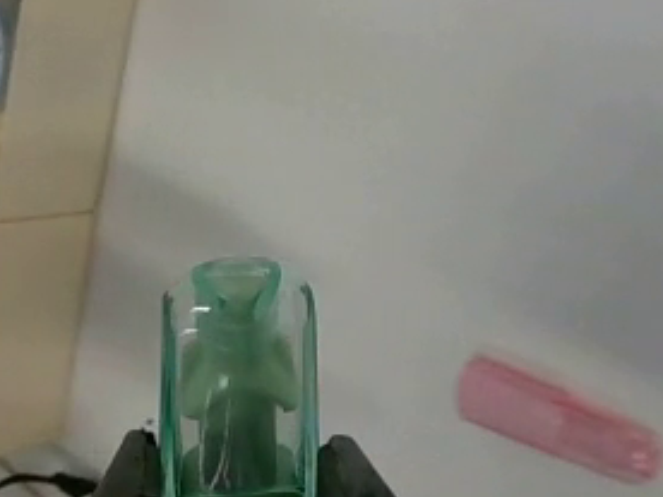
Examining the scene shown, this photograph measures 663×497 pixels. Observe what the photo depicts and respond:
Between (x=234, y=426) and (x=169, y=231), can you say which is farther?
(x=169, y=231)

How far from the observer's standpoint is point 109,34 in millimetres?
515

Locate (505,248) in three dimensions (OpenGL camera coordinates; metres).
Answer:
(0.070, 0.000, -0.391)

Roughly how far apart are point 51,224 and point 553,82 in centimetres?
30.1

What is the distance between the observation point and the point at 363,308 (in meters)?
0.442

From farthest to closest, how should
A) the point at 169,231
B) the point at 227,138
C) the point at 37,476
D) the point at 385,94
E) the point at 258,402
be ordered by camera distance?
the point at 37,476, the point at 169,231, the point at 227,138, the point at 385,94, the point at 258,402

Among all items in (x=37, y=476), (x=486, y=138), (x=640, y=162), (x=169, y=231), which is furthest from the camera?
(x=37, y=476)

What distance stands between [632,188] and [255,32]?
0.202 m

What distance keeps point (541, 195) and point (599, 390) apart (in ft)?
0.259

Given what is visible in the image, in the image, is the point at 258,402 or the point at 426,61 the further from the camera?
the point at 426,61

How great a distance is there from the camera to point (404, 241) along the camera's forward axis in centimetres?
42.2

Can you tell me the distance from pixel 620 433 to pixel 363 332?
0.129 meters

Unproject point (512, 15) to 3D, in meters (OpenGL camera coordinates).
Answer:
(0.070, 0.090, -0.379)

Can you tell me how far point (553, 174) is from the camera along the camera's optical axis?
0.375 m

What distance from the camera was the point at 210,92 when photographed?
0.491 m

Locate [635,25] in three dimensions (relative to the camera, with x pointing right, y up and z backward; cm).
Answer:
(10.7, 7.9, -34.9)

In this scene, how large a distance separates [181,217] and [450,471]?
203 millimetres

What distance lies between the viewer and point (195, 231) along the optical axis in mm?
510

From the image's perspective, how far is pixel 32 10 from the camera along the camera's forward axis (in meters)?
0.471

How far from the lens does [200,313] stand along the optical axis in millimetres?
125

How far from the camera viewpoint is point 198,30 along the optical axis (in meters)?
0.492

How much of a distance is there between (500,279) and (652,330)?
64 mm

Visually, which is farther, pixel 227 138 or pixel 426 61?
pixel 227 138
